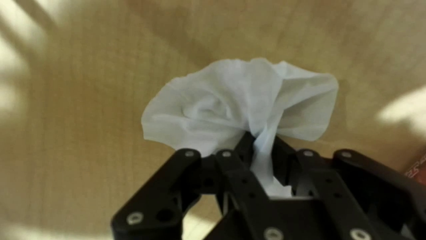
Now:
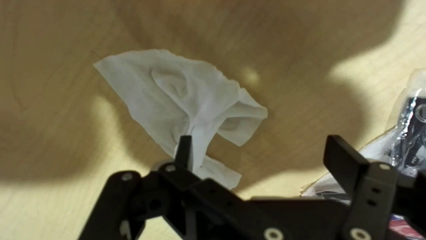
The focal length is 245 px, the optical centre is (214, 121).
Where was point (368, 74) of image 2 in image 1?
out of view
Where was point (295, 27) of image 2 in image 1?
out of view
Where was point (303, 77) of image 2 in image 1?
out of view
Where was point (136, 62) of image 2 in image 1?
moved
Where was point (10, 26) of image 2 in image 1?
out of view
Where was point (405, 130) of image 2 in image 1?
out of view
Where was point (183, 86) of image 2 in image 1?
moved
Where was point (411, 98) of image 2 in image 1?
out of view
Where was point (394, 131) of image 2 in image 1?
out of view
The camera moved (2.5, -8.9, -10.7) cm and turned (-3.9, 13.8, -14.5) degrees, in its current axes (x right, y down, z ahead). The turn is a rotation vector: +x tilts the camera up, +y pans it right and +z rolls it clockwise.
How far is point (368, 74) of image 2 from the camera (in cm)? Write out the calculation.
Match in image 1: out of view, so can't triangulate
Estimated depth ≈ 18.5 cm
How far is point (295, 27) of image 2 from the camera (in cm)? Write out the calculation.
Match in image 1: out of view, so can't triangulate
Estimated depth ≈ 16.6 cm
